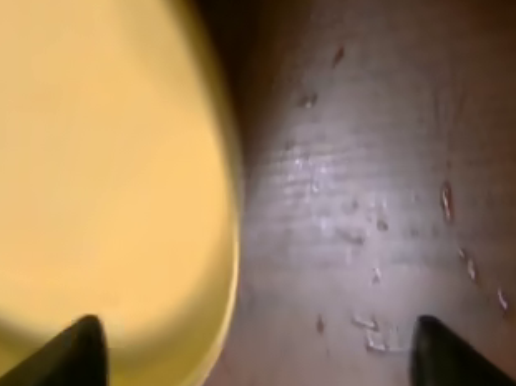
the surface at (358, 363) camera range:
21.8 cm
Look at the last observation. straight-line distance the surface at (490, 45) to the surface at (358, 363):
13.4 cm
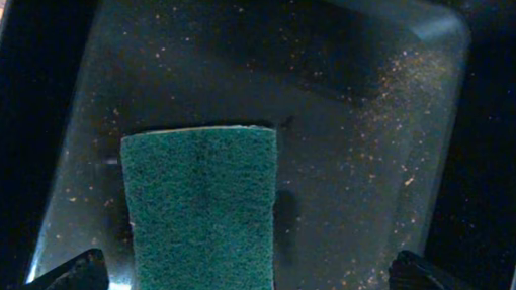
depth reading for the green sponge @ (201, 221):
12.8 cm
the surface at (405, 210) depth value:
15.8 cm
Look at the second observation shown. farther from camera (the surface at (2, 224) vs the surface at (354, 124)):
the surface at (354, 124)
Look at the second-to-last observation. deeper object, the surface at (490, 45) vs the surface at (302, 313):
the surface at (302, 313)
